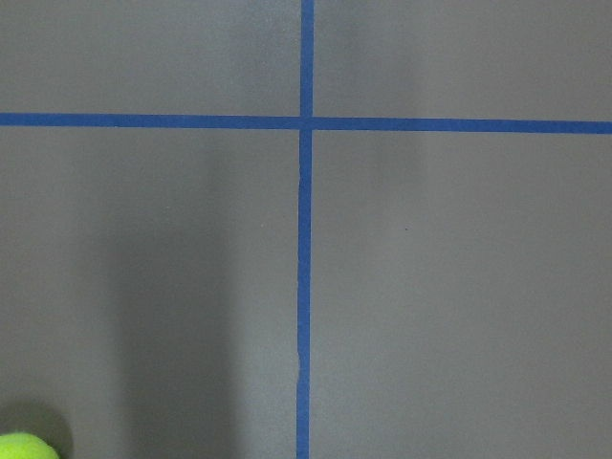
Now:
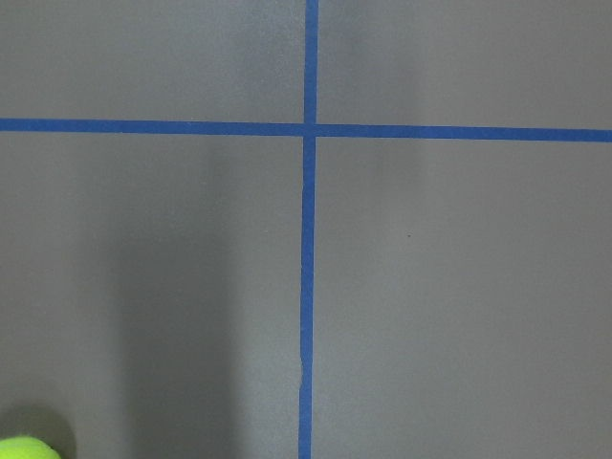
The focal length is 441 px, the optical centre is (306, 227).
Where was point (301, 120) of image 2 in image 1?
[298, 114]
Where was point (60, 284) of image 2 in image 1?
[55, 280]
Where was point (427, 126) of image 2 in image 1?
[425, 119]
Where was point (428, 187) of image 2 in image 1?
[426, 181]
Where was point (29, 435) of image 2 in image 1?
[25, 432]
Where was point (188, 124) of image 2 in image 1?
[184, 118]
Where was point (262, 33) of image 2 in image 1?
[257, 26]
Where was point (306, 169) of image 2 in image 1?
[303, 163]
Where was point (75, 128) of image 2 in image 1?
[69, 122]
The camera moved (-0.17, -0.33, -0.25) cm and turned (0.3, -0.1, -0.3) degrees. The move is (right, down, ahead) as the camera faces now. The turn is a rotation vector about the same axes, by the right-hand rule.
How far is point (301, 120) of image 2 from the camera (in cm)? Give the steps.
Match in image 1: (298, 114)
Lens distortion: small
Corrected for the turn = (298, 114) rotated by (-0.3, 0.1, 0.3) degrees = (299, 116)
Disparity in y = 116 - 120 = -4 px, too small to triangulate
Depth ≈ 36.0 cm
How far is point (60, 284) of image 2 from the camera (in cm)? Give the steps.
Match in image 1: (55, 280)
Lens distortion: small
Corrected for the turn = (55, 280) rotated by (-0.3, 0.1, 0.3) degrees = (56, 281)
Disparity in x = 56 - 60 = -4 px, too small to triangulate
Depth ≈ 35.3 cm
